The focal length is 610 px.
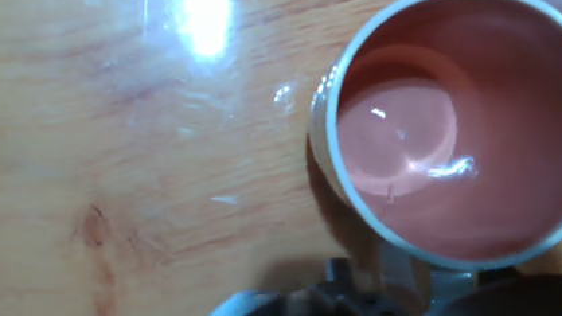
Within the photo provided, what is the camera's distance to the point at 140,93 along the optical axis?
26.1 centimetres

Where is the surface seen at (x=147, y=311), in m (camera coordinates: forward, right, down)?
(0.265, -0.057, 0.065)

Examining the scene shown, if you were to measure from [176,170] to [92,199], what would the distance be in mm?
37

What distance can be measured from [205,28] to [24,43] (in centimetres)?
7.4

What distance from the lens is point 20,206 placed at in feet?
0.85

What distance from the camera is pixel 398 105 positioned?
25.8 centimetres

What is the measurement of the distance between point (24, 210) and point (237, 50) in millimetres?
110

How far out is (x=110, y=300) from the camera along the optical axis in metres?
0.26

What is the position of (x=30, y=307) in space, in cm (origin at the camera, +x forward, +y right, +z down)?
(26.1, -10.4, 6.1)

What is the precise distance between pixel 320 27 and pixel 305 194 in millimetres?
74

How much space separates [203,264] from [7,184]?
0.09 m

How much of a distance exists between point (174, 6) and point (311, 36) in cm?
6.0

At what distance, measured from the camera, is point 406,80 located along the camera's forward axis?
25.6 centimetres

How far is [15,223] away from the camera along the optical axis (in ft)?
0.85

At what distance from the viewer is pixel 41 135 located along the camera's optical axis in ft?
0.85

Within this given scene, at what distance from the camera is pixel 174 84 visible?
0.859 ft

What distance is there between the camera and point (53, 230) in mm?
261

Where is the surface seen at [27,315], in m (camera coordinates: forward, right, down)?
(0.261, -0.105, 0.065)
